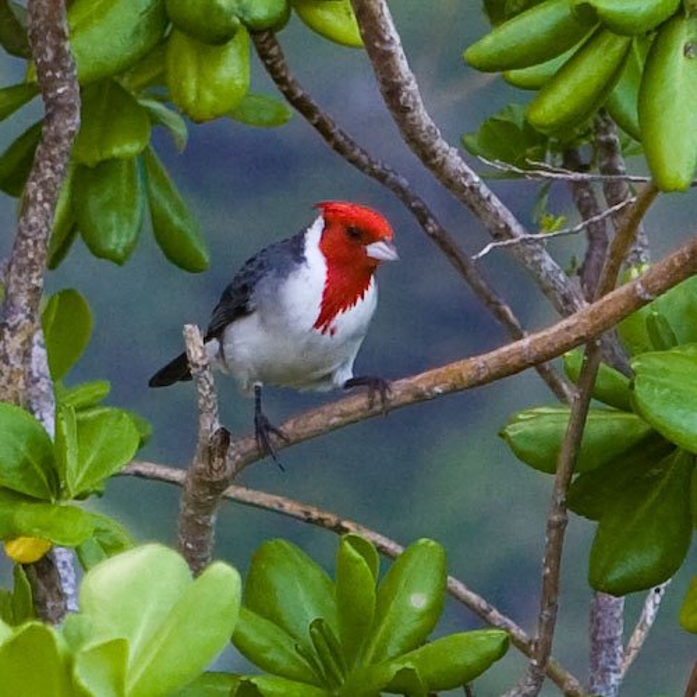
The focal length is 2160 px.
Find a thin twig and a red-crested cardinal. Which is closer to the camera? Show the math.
Thin twig: at (400, 191), depth ~ 116.1 cm
Red-crested cardinal: at (300, 312), depth ~ 129.9 cm
Compare the depths: 116.1 < 129.9
Closer to the camera: thin twig
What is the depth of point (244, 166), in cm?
160.3
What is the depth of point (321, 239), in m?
1.320
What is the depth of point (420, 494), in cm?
164.7
